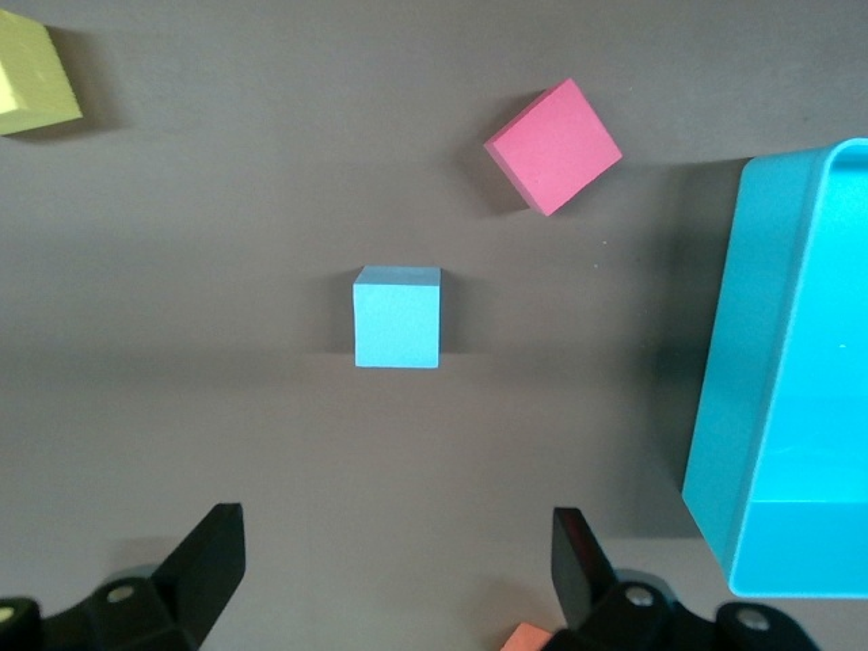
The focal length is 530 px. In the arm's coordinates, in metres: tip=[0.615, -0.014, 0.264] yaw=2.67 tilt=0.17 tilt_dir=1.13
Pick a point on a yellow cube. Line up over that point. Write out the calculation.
Yellow cube: at (37, 98)
Spot straight below the gripper: (417, 330)
Offset right in the picture ≈ -0.235 m
Offset up in the picture ≈ 0.152 m
Picture right, in the arm's axes = (cos(yaw), sin(yaw)) = (cos(2.67), sin(2.67)) = (-0.891, 0.454)
Picture up, in the arm's axes = (-sin(yaw), cos(yaw)) = (-0.454, -0.891)
Move = offset right · picture right + offset up · picture up = -0.235 · (-0.891, 0.454) + 0.152 · (-0.454, -0.891) = (0.140, -0.242) m
Target = tip + move = (0.615, -0.014) + (0.140, -0.242) = (0.755, -0.256) m
Length of the move = √(0.140² + (-0.242)²) = 0.280 m
Already lined up (within 0.02 m)? 0.280 ≥ 0.02, so no
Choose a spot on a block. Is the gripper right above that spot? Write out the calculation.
Block: at (556, 145)
Spot straight below the gripper: (417, 330)
Offset right in the picture ≈ 0.090 m
Offset up in the picture ≈ 0.121 m
Picture right, in the arm's axes = (cos(yaw), sin(yaw)) = (cos(2.67), sin(2.67)) = (-0.891, 0.454)
Picture up, in the arm's axes = (-sin(yaw), cos(yaw)) = (-0.454, -0.891)
Move = offset right · picture right + offset up · picture up = 0.090 · (-0.891, 0.454) + 0.121 · (-0.454, -0.891) = (-0.135, -0.067) m
Target = tip + move = (0.615, -0.014) + (-0.135, -0.067) = (0.480, -0.081) m
Length of the move = √((-0.135)² + (-0.067)²) = 0.151 m
Lined up (within 0.02 m)? 0.151 ≥ 0.02, so no
